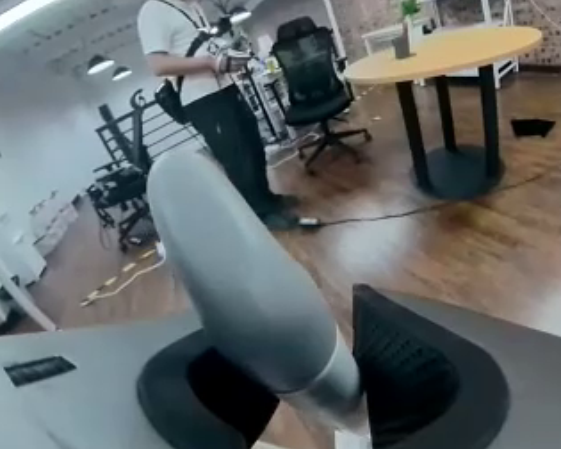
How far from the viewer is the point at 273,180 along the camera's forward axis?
2.511 metres

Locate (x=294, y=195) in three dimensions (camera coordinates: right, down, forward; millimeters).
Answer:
(110, -228, 2148)

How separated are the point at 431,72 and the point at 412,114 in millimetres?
504

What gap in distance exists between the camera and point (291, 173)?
8.081 feet

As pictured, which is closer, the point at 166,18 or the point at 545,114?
the point at 166,18

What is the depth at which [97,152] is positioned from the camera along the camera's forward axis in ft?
17.098

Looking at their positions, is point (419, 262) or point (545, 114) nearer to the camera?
point (419, 262)

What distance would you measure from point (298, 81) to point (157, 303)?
6.829ft

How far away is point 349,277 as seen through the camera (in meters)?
1.342

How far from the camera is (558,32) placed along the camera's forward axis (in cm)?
142.6

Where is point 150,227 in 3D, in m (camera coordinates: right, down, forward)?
(-1.345, 0.071, 2.811)

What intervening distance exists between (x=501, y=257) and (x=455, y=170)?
73.1 centimetres

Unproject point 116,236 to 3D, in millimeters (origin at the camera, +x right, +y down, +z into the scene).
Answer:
(-1866, 208, 3025)

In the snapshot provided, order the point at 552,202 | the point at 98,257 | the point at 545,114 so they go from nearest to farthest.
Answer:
the point at 552,202 < the point at 545,114 < the point at 98,257

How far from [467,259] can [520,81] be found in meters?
2.595

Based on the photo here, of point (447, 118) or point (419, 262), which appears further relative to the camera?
point (447, 118)

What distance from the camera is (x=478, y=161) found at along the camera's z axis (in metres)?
1.444

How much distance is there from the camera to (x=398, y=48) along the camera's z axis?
42.09 inches

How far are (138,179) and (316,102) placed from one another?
181.9 centimetres

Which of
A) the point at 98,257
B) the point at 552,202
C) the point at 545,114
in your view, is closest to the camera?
the point at 552,202

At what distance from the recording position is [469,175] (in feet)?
4.591

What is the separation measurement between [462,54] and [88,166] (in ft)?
21.211

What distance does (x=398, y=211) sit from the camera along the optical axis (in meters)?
1.515
